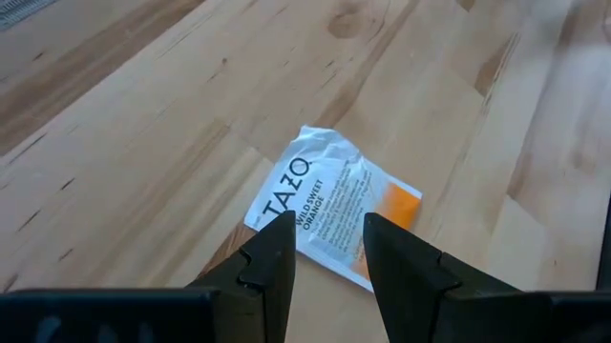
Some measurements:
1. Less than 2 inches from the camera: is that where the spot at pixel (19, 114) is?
no
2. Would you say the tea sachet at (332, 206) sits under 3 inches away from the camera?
no
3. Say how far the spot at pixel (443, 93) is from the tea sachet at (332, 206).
roughly 4.9 inches
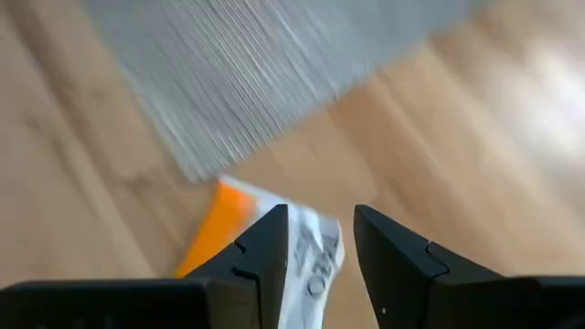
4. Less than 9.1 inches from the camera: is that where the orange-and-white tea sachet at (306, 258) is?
yes
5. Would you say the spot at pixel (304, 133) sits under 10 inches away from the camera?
yes
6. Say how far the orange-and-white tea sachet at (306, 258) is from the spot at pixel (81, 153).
roughly 5.5 inches
